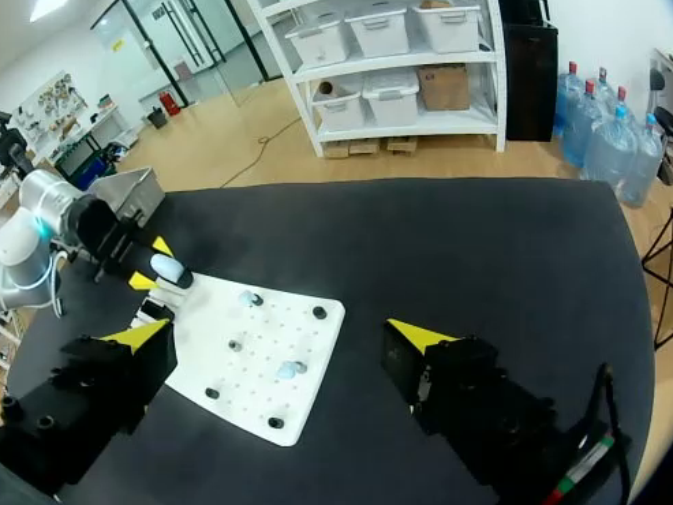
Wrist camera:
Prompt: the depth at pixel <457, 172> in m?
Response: 1.4 meters

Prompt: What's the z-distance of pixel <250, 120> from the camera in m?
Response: 2.5 meters

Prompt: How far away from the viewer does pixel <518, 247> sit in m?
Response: 0.3 meters

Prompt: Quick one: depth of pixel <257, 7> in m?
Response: 1.0 meters

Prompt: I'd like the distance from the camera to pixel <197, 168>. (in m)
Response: 2.2 meters

